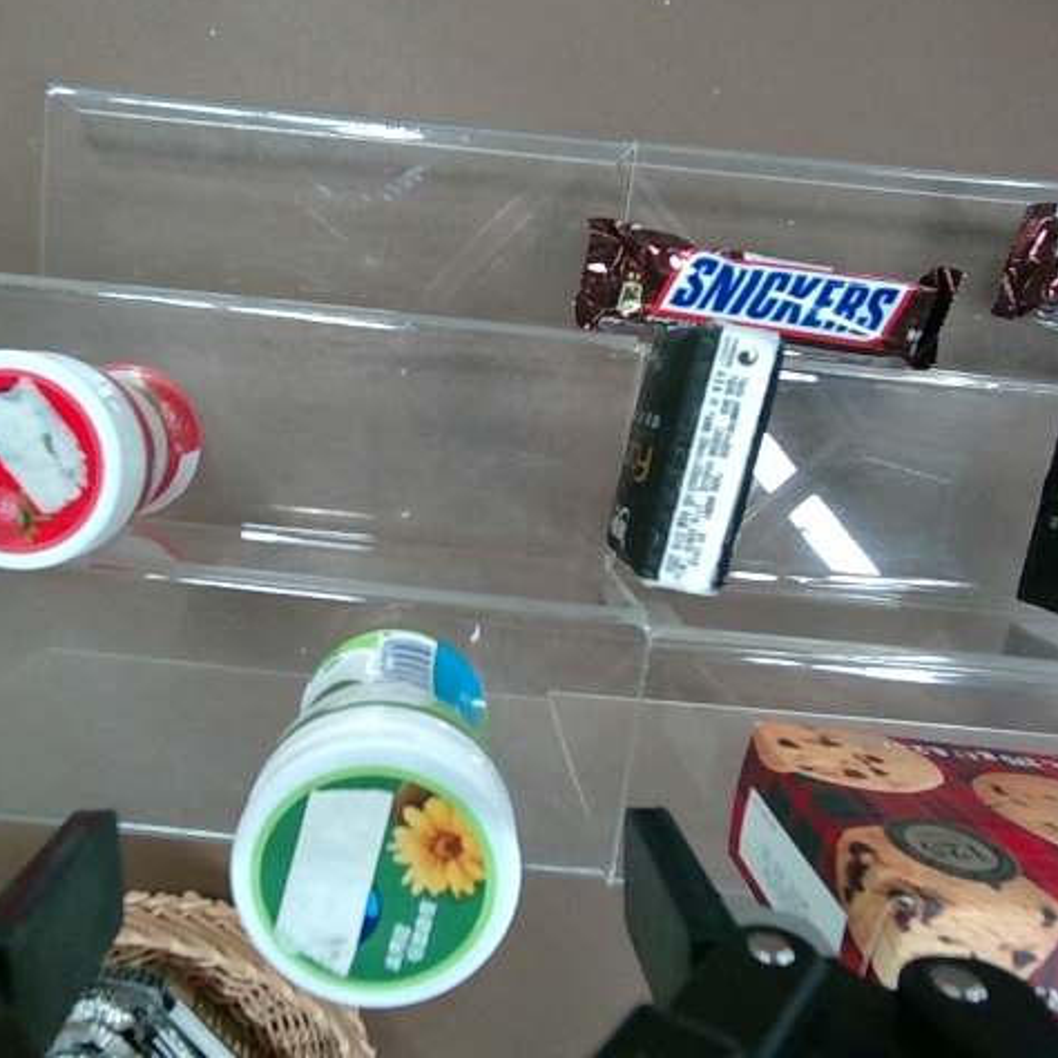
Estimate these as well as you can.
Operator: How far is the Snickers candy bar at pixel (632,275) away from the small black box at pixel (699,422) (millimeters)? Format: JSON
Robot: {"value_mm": 117}
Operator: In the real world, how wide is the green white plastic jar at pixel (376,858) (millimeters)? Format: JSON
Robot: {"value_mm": 53}
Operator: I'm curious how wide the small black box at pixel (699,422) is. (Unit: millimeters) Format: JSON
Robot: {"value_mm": 38}
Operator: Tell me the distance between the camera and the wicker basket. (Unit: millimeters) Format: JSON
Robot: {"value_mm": 354}
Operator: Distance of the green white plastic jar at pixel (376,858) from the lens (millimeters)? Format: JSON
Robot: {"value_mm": 158}
